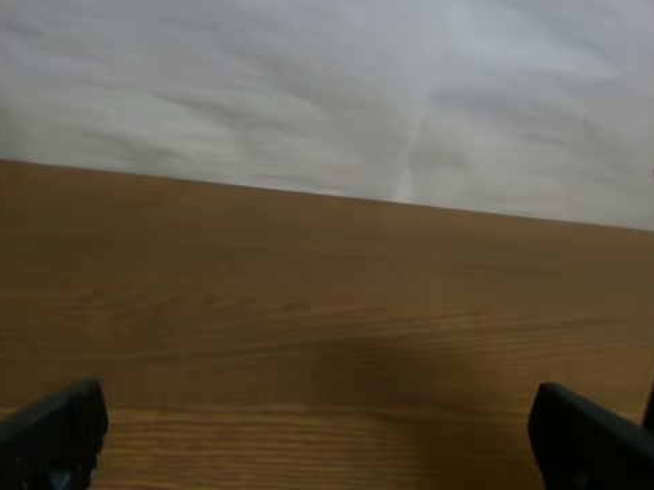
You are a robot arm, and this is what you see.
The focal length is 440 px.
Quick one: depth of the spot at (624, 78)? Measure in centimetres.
The spot at (624, 78) lies at roughly 64 cm from the camera.
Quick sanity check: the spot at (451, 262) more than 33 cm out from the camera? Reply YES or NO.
YES.
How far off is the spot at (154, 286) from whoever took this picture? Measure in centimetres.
The camera is separated from the spot at (154, 286) by 40 cm.
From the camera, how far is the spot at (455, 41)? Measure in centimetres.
From the lens, the spot at (455, 41) is about 57 cm away.
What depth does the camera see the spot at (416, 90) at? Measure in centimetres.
The distance between the lens and the spot at (416, 90) is 60 cm.
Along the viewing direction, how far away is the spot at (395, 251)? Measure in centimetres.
The range from the camera to the spot at (395, 251) is 54 cm.
